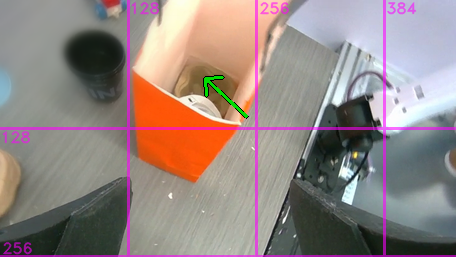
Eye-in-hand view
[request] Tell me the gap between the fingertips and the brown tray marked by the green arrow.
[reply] 40.6 cm
